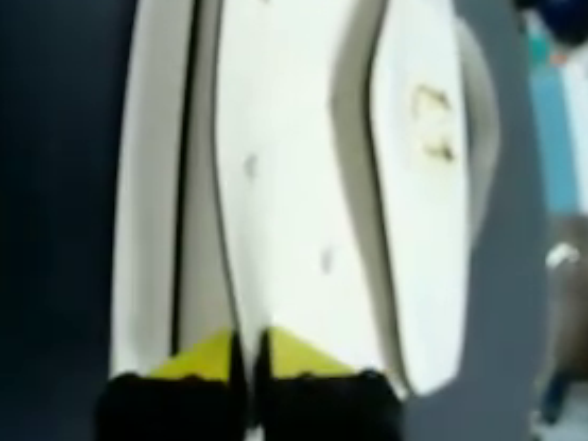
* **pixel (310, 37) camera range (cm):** 11.8
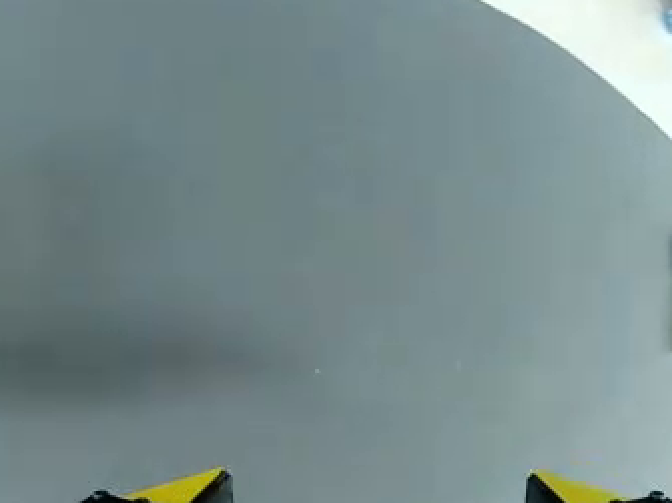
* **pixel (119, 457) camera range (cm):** 17.8
